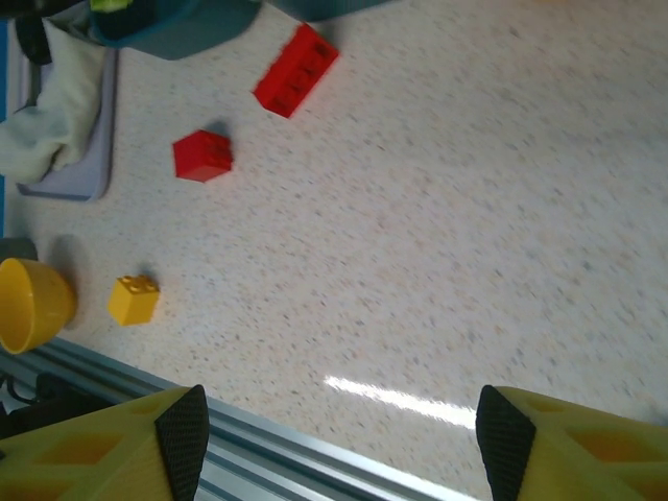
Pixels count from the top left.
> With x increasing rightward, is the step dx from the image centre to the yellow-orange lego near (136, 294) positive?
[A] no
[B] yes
[A] no
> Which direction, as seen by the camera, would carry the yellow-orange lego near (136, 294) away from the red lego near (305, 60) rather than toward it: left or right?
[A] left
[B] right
[A] left
